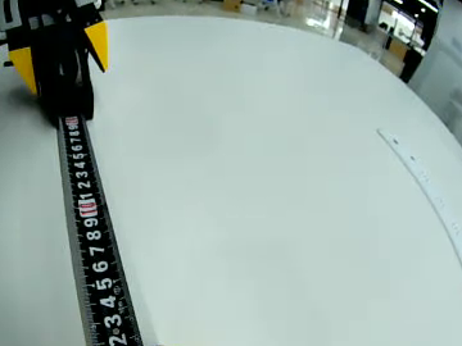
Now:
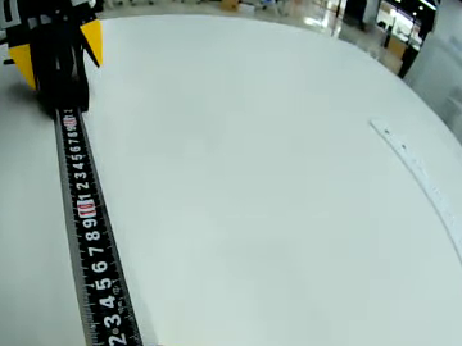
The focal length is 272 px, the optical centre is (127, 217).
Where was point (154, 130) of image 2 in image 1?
[160, 137]
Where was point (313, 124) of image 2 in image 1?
[321, 132]
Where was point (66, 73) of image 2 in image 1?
[69, 79]
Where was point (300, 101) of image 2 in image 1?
[308, 107]
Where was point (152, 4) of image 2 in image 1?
[154, 4]
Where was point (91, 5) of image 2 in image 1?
[97, 6]
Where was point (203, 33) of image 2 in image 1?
[207, 35]
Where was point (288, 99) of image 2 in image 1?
[295, 104]
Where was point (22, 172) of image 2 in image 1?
[23, 181]
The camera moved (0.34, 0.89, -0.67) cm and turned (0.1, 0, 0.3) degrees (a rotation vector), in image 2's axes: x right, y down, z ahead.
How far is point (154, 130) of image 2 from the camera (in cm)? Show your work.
Same point in image 1: (160, 137)
Lens distortion: small
With the camera's turn undone = (160, 137) rotated by (-0.1, 0, -0.3) degrees = (160, 137)
Disparity in y = 137 - 130 = 7 px, too small to triangulate
Depth by eye ~ 22.1 cm
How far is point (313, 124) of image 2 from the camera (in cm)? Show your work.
Same point in image 1: (321, 132)
Lens distortion: too large to triangulate
Depth by eye ~ 22.7 cm
